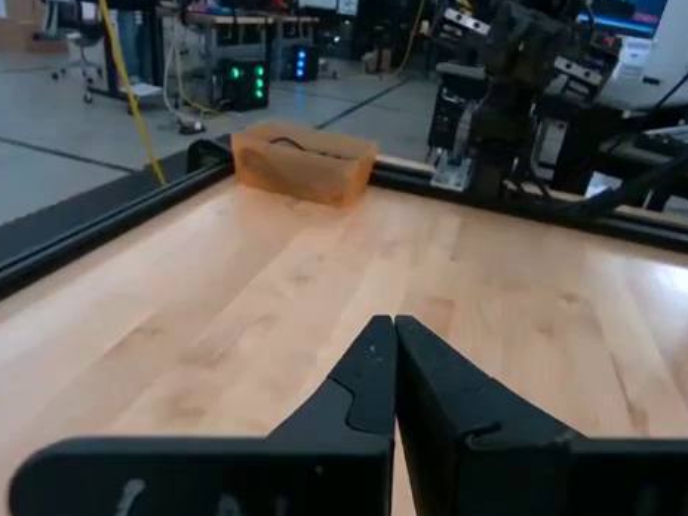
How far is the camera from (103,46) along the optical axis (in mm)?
4614

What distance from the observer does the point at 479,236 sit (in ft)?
2.03

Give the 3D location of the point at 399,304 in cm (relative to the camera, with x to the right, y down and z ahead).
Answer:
(5.2, 4.4, 44.9)

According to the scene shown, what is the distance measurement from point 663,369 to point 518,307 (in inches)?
5.12

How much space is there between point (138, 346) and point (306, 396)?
13.1 centimetres

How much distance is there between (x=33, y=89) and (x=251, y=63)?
78.68 inches

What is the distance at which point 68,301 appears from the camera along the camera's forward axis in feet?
1.27

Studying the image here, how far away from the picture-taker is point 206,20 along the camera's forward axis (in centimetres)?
439.1

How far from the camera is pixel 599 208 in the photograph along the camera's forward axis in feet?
2.20

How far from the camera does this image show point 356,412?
0.212 ft

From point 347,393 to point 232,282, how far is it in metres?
0.39

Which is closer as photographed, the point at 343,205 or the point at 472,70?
the point at 343,205

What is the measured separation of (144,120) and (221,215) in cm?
381.2

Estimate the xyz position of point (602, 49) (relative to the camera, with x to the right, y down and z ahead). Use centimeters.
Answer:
(25.7, -20.7, 47.5)

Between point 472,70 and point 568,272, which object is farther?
point 472,70

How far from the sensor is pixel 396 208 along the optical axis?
667mm

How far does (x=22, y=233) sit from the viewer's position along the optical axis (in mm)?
2111

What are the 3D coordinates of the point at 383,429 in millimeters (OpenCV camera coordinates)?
(5, 22, 61)

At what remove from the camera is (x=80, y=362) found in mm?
329

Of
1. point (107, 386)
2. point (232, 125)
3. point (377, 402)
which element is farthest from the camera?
point (232, 125)

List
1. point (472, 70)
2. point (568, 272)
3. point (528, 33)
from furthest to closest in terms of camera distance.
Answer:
point (472, 70) > point (568, 272) > point (528, 33)

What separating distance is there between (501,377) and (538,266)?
22.8cm

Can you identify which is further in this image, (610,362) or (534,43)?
(534,43)
